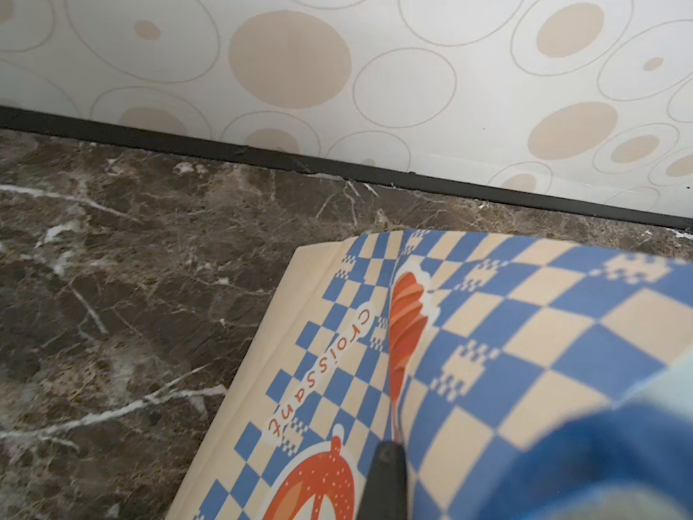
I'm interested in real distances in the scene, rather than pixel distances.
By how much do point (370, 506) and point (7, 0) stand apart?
15.82 inches

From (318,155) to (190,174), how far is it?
13.9 centimetres

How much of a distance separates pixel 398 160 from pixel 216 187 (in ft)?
0.690

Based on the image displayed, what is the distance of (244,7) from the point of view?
32.5 cm

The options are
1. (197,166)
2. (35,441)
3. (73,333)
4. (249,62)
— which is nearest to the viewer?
(35,441)

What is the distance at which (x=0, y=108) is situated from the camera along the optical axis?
1.335 ft

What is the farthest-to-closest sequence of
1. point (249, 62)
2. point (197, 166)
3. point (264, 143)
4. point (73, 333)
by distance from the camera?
point (264, 143), point (197, 166), point (249, 62), point (73, 333)

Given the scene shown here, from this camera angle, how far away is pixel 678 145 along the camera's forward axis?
492 millimetres

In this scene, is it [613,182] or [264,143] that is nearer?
[264,143]

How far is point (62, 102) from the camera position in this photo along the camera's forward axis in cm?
40.8

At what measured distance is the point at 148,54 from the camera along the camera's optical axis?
364mm

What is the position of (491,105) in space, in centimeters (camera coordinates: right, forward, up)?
(15.6, 42.8, 15.5)

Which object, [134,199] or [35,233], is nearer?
[35,233]

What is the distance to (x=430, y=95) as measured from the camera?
41.4cm

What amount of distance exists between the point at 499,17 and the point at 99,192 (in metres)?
0.364

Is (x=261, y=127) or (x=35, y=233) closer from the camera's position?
(x=35, y=233)

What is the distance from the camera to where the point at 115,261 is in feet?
1.230

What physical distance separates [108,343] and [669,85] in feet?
1.867

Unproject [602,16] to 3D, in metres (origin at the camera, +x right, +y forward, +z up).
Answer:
(0.220, 0.325, 0.196)

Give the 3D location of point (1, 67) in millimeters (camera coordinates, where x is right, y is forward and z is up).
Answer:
(-274, 374, 147)

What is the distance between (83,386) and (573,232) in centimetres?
55.3

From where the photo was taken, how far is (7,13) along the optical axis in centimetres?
33.1

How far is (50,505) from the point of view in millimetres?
317
